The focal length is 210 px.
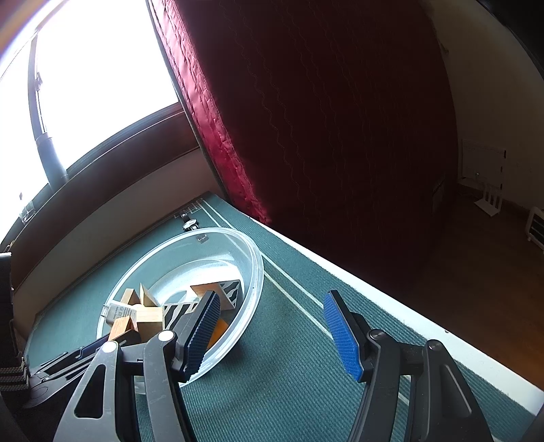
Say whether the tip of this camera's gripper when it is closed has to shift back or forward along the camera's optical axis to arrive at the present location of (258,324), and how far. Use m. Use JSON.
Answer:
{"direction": "forward", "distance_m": 0.047}

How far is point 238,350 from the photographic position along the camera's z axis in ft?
0.52

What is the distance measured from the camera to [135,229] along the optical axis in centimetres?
46.4

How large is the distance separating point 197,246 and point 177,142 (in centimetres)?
33.5

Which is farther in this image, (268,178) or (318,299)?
(268,178)

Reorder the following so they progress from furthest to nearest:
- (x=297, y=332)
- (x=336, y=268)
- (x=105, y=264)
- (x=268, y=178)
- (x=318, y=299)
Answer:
(x=105, y=264)
(x=268, y=178)
(x=336, y=268)
(x=318, y=299)
(x=297, y=332)

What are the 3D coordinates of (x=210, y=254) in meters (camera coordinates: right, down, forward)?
(-0.085, 0.020, 0.275)

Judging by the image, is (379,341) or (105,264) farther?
(105,264)

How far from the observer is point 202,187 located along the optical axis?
52.6 centimetres

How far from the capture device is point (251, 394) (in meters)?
0.12

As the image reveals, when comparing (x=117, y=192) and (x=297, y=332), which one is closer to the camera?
(x=297, y=332)

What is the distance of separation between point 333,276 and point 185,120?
19.78 inches

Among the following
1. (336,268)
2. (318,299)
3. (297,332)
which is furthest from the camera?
(336,268)

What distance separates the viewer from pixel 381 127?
0.37m

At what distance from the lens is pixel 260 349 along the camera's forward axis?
0.15 meters

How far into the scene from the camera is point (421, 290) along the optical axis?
65.4 cm

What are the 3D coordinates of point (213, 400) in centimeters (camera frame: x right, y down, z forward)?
(-4.7, 12.6, 12.3)

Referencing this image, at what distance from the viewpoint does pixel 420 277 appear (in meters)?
0.70

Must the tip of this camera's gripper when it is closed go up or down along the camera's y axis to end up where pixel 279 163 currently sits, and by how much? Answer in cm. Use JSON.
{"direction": "up", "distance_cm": 15.6}

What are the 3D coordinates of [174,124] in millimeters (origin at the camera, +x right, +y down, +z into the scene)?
(-248, -288, 427)

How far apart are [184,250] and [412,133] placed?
0.62 metres

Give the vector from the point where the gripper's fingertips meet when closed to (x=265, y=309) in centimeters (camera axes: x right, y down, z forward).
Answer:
(-0.8, 2.9, 5.9)

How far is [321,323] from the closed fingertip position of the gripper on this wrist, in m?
0.06

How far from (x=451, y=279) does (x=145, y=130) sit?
1.16 m

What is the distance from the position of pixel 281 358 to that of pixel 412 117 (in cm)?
63.8

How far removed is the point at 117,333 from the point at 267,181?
0.935 feet

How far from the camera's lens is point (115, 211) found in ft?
1.38
